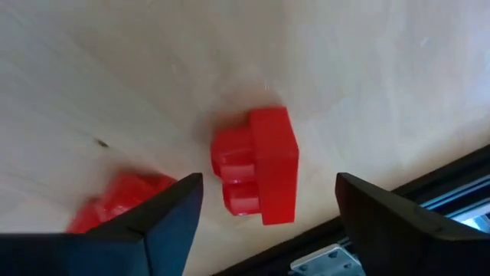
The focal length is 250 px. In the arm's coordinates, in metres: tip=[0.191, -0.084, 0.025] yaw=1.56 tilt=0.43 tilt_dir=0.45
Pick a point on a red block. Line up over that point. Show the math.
Red block: pixel (256, 166)
Spot straight below the gripper: (267, 169)
Gap right in the picture ≈ -0.005 m
Gap up in the picture ≈ 0.001 m
Picture right, in the arm's axes = (cos(yaw), sin(yaw)) = (cos(1.56), sin(1.56)) = (0.011, 1.000)
Picture up, in the arm's axes = (-sin(yaw), cos(yaw)) = (-1.000, 0.011)
Move = gap right * picture right + gap up * picture up = -0.005 * (0.011, 1.000) + 0.001 * (-1.000, 0.011) = (-0.001, -0.005) m
Target = tip + move = (0.191, -0.084) + (-0.001, -0.005) = (0.190, -0.089) m
Distance to move = sqrt((-0.001)^2 + (-0.005)^2) = 0.005 m
Lined up before moving (within 0.02 m)? 0.005 < 0.02, so yes
